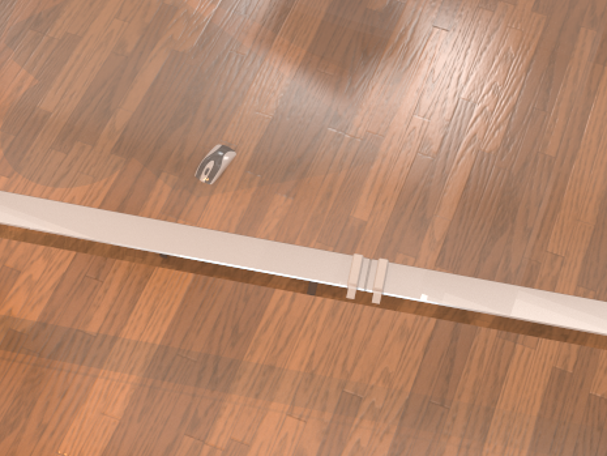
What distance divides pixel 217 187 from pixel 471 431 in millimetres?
901

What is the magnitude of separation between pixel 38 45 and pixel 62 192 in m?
0.30

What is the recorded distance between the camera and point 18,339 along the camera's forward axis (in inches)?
99.0

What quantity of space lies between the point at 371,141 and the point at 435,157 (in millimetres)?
107

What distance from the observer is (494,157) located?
1.85 m

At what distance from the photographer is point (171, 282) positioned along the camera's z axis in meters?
2.58

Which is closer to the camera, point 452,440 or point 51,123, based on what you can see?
point 51,123

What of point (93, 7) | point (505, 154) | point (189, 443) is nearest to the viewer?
point (505, 154)

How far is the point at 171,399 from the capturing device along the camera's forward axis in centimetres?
245

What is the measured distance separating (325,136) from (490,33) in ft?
1.19

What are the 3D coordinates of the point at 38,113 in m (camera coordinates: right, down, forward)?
(-0.43, -0.19, 1.89)

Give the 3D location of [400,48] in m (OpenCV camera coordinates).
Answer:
(0.17, -0.31, 1.96)

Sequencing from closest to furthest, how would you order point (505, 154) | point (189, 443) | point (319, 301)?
point (505, 154), point (189, 443), point (319, 301)

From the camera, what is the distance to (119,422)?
242 cm

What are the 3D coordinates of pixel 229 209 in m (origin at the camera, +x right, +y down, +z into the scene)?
(-0.11, -0.03, 1.80)

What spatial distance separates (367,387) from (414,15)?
0.84 meters

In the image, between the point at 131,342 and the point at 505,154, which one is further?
the point at 131,342

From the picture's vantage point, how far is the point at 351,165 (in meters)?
1.84

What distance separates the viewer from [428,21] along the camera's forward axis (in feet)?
6.54

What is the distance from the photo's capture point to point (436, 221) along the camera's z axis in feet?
5.88

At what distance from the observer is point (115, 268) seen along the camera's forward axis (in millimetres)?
2599

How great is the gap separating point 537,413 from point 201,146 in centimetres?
101

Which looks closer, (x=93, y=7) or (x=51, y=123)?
(x=51, y=123)
